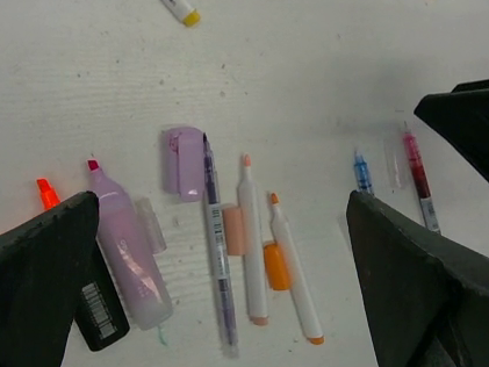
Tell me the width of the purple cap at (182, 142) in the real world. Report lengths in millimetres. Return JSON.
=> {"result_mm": 22}
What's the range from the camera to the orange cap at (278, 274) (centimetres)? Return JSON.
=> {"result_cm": 30.6}
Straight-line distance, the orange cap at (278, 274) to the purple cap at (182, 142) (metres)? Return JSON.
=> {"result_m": 0.113}
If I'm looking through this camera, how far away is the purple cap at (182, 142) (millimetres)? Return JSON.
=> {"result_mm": 271}
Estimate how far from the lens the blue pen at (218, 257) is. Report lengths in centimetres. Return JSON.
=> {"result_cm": 28.7}
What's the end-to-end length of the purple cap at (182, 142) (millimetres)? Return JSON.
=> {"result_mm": 45}
